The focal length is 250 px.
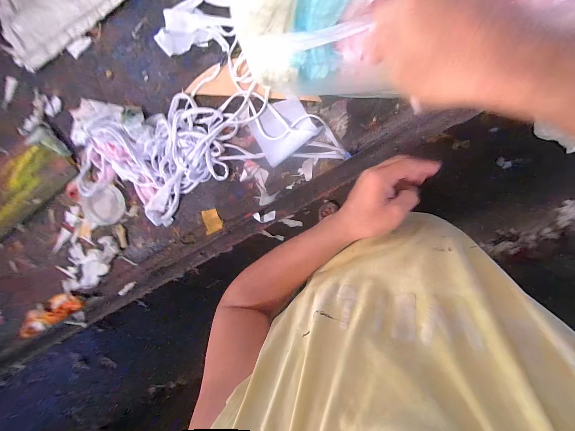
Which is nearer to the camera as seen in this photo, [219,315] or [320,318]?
[320,318]

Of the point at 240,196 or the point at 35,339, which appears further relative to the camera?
the point at 35,339

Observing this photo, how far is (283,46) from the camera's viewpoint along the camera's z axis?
0.283 m

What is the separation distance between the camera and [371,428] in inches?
7.21

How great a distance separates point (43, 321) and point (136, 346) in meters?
0.245

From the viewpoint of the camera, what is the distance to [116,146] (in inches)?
19.80

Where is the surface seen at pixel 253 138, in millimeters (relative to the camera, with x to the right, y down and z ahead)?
(-69, -157, 505)

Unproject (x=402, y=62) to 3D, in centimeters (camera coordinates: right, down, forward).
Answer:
(9.2, -12.3, 19.8)

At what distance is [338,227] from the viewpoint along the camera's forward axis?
1.215 ft

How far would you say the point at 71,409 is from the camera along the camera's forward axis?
573 millimetres

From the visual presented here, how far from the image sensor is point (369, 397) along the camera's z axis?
0.664 feet

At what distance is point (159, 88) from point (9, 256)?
0.622 metres

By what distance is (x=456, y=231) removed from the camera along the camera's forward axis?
37.1 centimetres

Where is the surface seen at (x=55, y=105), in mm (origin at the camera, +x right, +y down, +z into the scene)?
(-529, -251, 564)

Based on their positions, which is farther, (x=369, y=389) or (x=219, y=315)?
(x=219, y=315)

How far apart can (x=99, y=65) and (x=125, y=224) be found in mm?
357

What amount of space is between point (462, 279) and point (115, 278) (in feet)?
2.301

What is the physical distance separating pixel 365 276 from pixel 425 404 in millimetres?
154

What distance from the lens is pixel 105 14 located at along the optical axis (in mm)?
519

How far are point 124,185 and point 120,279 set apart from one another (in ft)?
0.768

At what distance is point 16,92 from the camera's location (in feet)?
2.059

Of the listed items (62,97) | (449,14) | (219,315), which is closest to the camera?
(449,14)

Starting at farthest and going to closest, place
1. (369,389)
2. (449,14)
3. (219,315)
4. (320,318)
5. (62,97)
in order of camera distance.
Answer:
(62,97), (219,315), (320,318), (369,389), (449,14)
